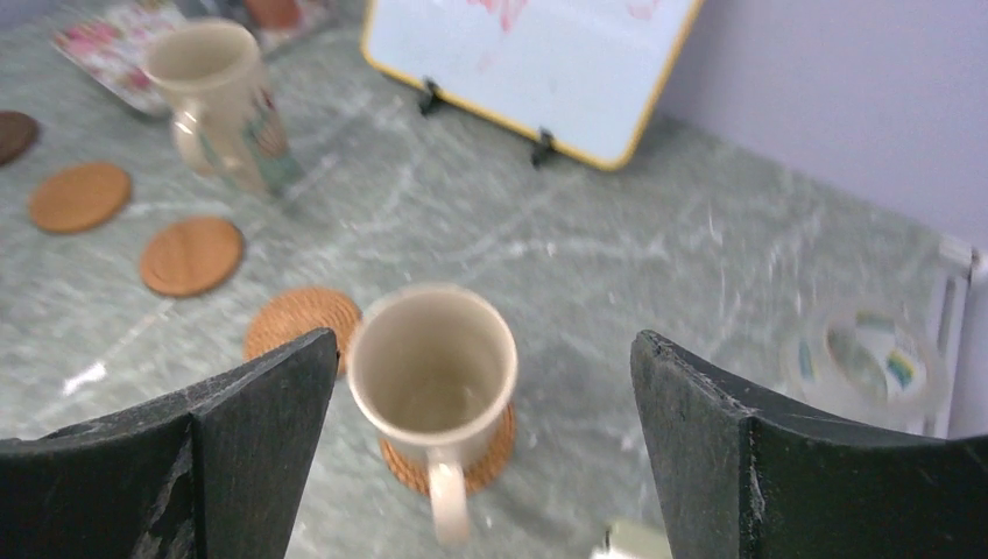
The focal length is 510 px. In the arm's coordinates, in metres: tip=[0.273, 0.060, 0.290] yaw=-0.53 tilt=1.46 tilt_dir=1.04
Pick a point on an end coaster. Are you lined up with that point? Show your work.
End coaster: at (485, 471)
Going straight down, the gripper lands at: (480, 506)
Gap right in the picture ≈ 0.002 m
Gap up in the picture ≈ 0.023 m
Picture right, in the arm's axes = (cos(yaw), sin(yaw)) = (cos(-0.53), sin(-0.53)) = (0.863, -0.506)
Picture up, in the arm's axes = (-sin(yaw), cos(yaw)) = (0.506, 0.863)
Move = gap right * picture right + gap up * picture up = 0.002 * (0.863, -0.506) + 0.023 * (0.506, 0.863) = (0.013, 0.019) m
Target = tip + move = (0.273, 0.060) + (0.013, 0.019) = (0.286, 0.079) m
Length of the move = sqrt(0.013^2 + 0.019^2) = 0.023 m
Lined up (within 0.02 m)? 0.023 >= 0.02, so no
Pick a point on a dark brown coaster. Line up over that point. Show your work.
Dark brown coaster: at (193, 253)
Going straight down, the gripper lands at: (480, 506)
Gap right in the picture ≈ -0.278 m
Gap up in the picture ≈ 0.214 m
Picture right, in the arm's axes = (cos(yaw), sin(yaw)) = (cos(-0.53), sin(-0.53)) = (0.863, -0.506)
Picture up, in the arm's axes = (-sin(yaw), cos(yaw)) = (0.506, 0.863)
Move = gap right * picture right + gap up * picture up = -0.278 * (0.863, -0.506) + 0.214 * (0.506, 0.863) = (-0.132, 0.325) m
Target = tip + move = (0.273, 0.060) + (-0.132, 0.325) = (0.141, 0.385) m
Length of the move = sqrt((-0.132)^2 + 0.325^2) = 0.351 m
Lined up before the move (within 0.02 m)? 0.351 >= 0.02, so no
